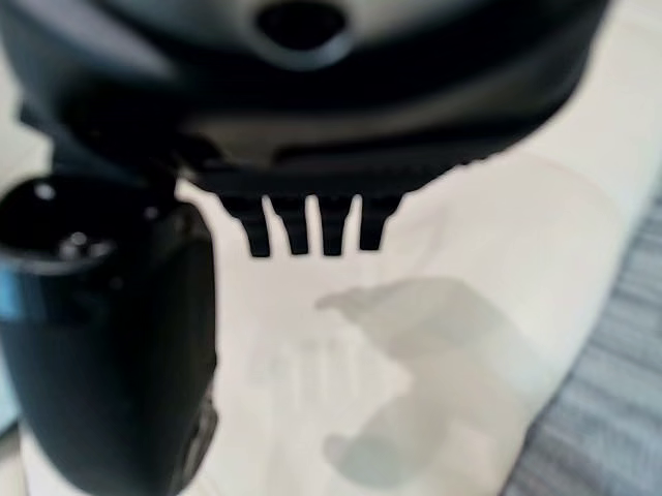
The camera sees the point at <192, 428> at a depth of 8.3cm.
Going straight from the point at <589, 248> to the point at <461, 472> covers 18.4cm.
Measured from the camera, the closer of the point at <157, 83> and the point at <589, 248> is the point at <157, 83>.
